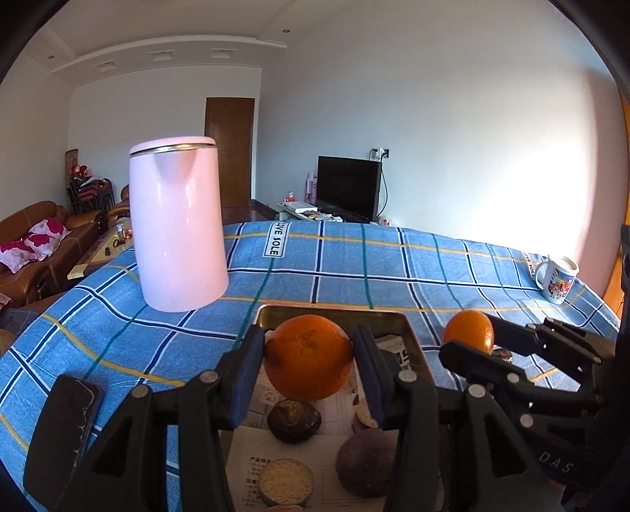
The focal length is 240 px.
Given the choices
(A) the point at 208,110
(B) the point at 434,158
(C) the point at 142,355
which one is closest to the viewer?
(C) the point at 142,355

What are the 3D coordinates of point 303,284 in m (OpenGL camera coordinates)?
(-0.007, -0.022, -0.362)

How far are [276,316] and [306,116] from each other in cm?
283.7

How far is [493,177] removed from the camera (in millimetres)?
957

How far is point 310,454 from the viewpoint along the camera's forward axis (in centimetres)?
13.8

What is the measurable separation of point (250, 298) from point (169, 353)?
5.40 inches

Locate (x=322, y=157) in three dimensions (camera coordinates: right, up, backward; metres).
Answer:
(0.126, 1.007, -2.007)

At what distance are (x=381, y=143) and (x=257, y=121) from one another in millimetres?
3133

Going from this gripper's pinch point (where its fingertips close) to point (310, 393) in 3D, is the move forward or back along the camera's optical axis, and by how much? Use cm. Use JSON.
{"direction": "back", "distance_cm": 2.5}

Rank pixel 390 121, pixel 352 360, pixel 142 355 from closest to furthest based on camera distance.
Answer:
pixel 352 360
pixel 142 355
pixel 390 121

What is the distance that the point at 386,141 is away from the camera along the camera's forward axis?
1.562m

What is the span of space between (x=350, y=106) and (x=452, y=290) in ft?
6.734

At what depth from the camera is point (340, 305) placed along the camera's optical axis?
31.8cm

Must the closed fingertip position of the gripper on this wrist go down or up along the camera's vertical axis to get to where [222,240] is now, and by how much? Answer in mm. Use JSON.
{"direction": "up", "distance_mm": 76}

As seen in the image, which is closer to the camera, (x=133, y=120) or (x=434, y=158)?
(x=434, y=158)

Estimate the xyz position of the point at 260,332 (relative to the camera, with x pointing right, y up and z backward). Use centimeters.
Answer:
(-2.4, -3.1, -11.5)

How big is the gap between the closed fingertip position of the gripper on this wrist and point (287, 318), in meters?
0.116

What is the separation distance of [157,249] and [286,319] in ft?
0.568

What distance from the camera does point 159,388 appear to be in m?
0.168

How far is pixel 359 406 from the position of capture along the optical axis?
0.152 metres

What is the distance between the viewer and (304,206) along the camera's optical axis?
225.6 cm

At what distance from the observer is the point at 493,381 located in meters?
0.082

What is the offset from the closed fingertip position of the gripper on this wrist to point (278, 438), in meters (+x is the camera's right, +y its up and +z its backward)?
(-0.021, -0.087, -0.011)

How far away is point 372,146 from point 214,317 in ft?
6.136

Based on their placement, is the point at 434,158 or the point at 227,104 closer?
the point at 434,158

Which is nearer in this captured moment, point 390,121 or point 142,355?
point 142,355

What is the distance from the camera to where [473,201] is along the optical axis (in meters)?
1.107
